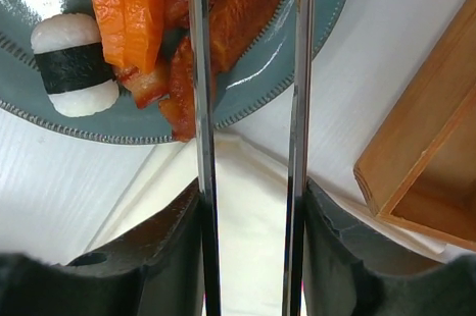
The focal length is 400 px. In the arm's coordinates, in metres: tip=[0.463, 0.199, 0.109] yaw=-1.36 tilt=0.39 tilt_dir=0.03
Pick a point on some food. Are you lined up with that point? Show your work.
Food: at (78, 77)
Where the gripper would land: (243, 100)
Offset right in the picture ≈ -0.076 m
Offset up in the picture ≈ 0.022 m
Picture right, in the arm's axes = (cos(yaw), sin(yaw)) = (cos(-1.36), sin(-1.36)) = (0.209, -0.978)
Picture up, in the arm's axes = (-sin(yaw), cos(yaw)) = (0.978, 0.209)
Move = offset right * picture right + offset up * picture up = -0.076 * (0.209, -0.978) + 0.022 * (0.978, 0.209) = (0.006, 0.079) m
Target = tip + move = (0.463, 0.199) + (0.006, 0.079) = (0.469, 0.278) m
Length of the move = sqrt(0.006^2 + 0.079^2) = 0.079 m
Lined up (within 0.02 m)? 0.079 >= 0.02, so no
